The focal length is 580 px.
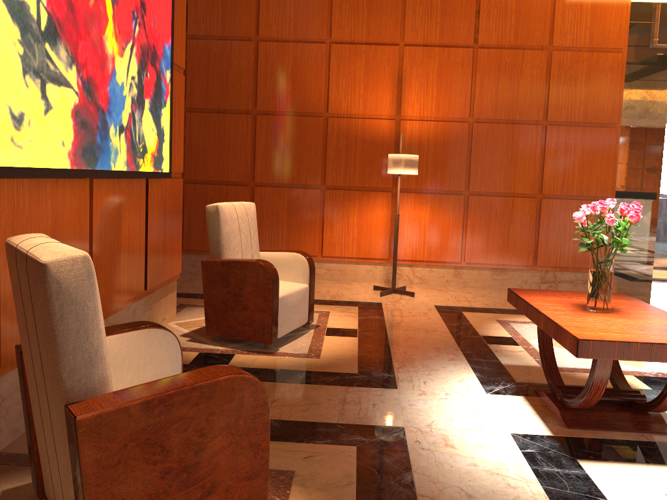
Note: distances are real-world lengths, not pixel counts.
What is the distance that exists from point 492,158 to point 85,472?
5645mm

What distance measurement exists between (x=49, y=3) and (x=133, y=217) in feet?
4.81

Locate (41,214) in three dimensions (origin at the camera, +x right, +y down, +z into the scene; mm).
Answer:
(-1287, -55, 2542)

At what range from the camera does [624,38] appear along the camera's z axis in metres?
6.22

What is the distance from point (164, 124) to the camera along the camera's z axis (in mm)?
3891

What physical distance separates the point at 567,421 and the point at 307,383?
1.39 m

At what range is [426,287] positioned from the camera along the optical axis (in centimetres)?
645

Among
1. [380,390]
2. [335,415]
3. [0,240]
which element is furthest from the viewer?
[380,390]

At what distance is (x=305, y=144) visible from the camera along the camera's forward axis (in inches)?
254

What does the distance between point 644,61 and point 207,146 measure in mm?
4874

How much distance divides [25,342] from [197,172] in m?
4.86

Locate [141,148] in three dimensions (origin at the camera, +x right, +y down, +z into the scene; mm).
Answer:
(-1165, -479, 3506)

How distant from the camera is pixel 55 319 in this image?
4.76 feet

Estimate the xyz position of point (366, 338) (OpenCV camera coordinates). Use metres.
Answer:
(0.24, 0.83, 4.29)

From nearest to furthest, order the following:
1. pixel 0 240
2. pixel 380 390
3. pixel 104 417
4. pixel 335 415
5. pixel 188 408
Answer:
pixel 104 417 → pixel 188 408 → pixel 0 240 → pixel 335 415 → pixel 380 390

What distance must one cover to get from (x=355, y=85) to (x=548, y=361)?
396cm

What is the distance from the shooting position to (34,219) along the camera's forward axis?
249cm

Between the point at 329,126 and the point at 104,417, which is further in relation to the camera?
the point at 329,126

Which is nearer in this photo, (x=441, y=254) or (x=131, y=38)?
(x=131, y=38)

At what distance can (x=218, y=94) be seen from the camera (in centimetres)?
644

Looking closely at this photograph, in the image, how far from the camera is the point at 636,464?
2.49 m

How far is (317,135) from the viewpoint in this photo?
6430 mm

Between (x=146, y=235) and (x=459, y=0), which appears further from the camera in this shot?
(x=459, y=0)
